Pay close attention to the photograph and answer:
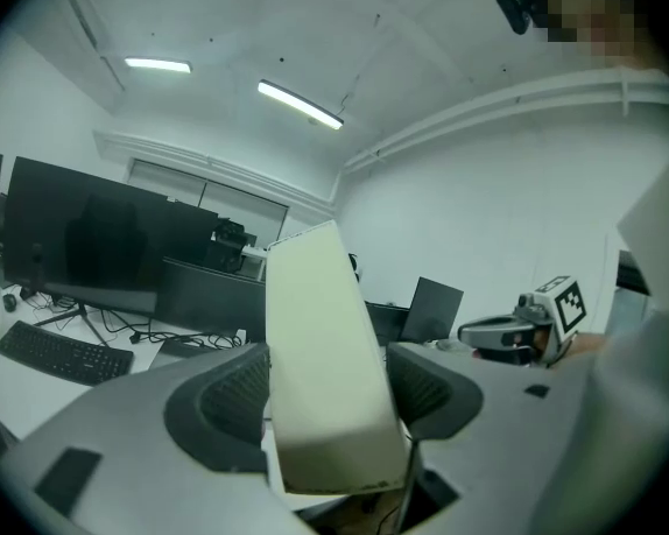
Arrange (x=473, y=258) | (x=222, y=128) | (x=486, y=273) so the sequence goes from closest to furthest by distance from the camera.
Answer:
(x=486, y=273) < (x=473, y=258) < (x=222, y=128)

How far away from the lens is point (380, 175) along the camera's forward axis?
2766mm

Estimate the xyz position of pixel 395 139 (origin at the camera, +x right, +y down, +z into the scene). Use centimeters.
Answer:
(81.7, -166.5, 190.3)

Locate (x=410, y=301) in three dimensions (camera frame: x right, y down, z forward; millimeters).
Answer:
(831, 373, 1828)

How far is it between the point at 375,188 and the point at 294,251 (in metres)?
3.104

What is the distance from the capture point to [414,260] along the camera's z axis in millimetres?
1903

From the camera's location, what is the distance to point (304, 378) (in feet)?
0.247

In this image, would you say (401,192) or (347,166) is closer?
(401,192)

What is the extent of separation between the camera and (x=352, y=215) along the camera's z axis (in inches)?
128.45

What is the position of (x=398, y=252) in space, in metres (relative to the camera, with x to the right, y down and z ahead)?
(0.800, -0.186, 2.138)

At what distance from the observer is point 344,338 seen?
0.080 meters

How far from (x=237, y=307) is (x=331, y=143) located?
3.654 metres

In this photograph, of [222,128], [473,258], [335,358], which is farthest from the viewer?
[222,128]

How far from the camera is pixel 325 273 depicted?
100mm

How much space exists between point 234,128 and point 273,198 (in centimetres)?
165.0

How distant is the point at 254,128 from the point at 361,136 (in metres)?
2.120

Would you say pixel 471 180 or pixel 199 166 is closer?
pixel 471 180

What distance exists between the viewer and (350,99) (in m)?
1.911

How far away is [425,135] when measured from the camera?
1643 millimetres

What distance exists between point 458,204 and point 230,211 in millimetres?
3895

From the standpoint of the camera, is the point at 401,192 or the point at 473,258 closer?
the point at 473,258

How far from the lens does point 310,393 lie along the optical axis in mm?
72

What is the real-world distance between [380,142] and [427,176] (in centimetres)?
85.4
